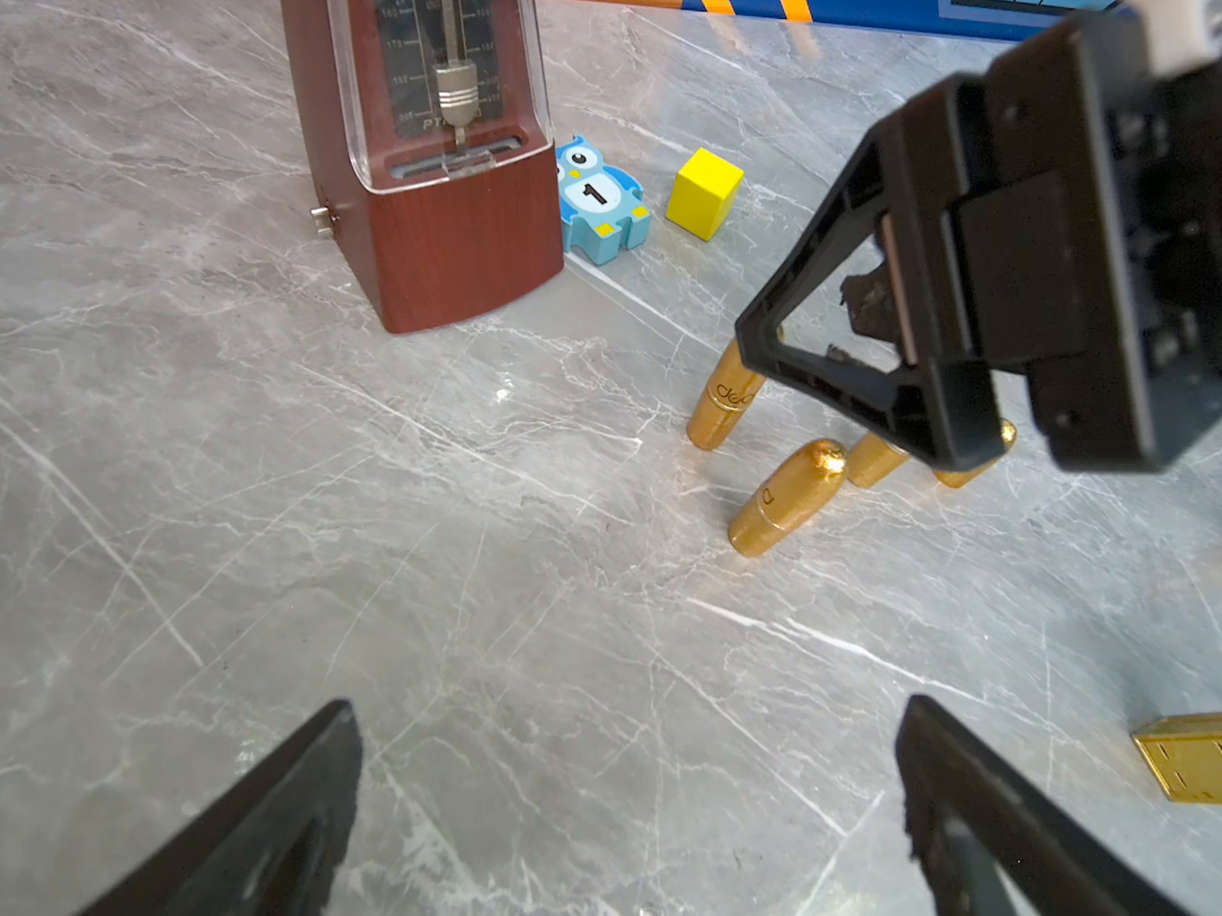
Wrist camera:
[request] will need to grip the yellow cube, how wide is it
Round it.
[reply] 3cm
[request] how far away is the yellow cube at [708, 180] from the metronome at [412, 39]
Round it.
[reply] 16cm
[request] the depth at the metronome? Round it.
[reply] 18cm
